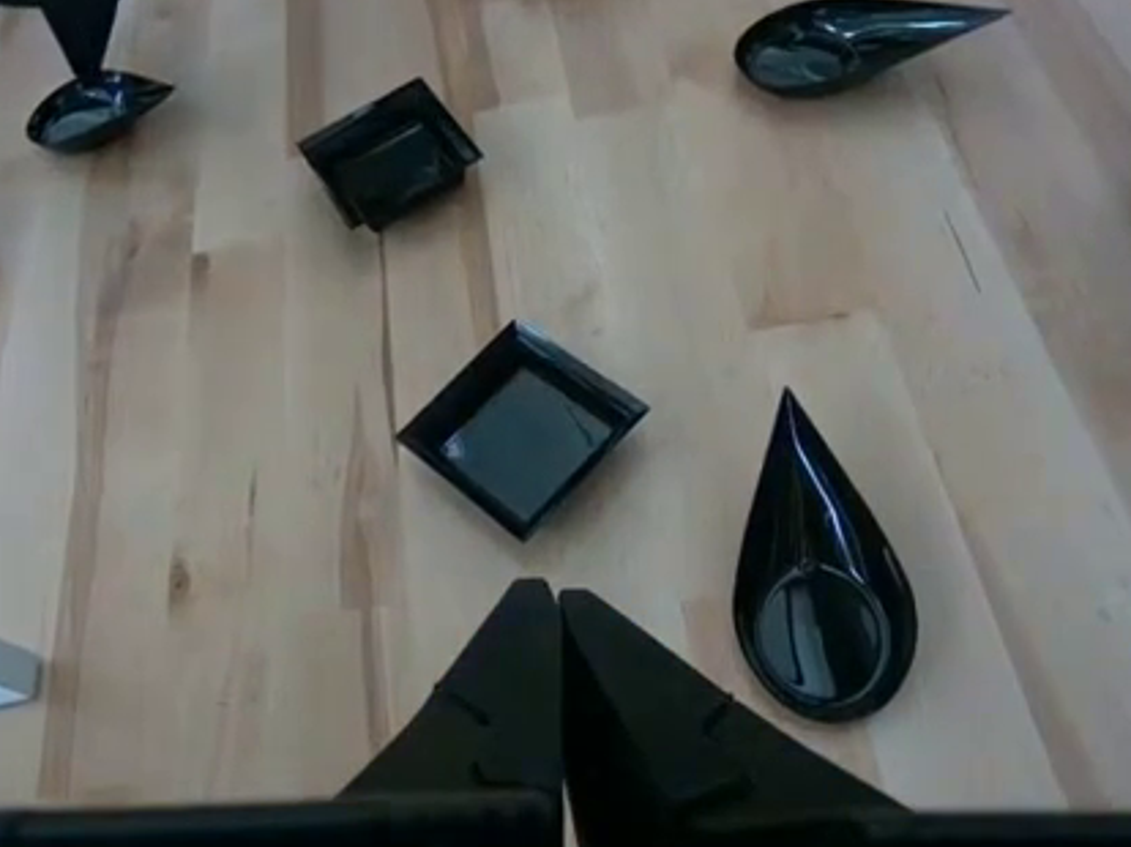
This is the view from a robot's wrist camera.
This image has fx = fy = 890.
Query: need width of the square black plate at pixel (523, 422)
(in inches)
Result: 2.4 inches.
